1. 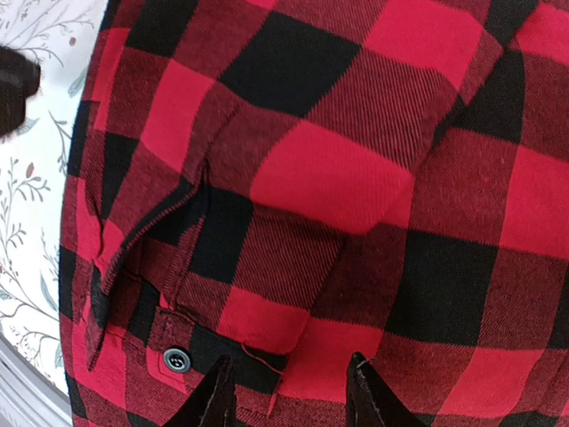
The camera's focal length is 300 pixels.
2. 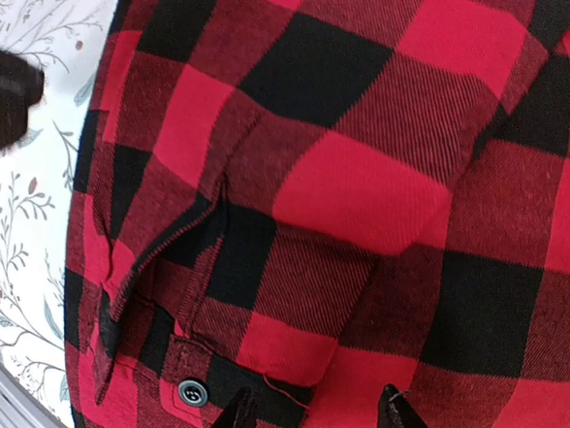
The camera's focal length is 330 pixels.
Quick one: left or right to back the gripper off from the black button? Right
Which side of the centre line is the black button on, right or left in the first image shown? Left
